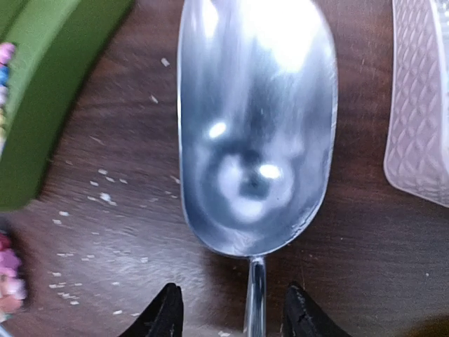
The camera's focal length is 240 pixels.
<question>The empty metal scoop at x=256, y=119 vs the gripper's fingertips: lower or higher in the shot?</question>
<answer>higher</answer>
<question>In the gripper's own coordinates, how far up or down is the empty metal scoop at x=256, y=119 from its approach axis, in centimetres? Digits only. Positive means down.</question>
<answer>-6.3</answer>
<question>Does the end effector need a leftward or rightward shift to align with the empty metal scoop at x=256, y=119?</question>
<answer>right</answer>
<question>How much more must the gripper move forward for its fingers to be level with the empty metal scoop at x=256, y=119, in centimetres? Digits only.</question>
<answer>5.0</answer>
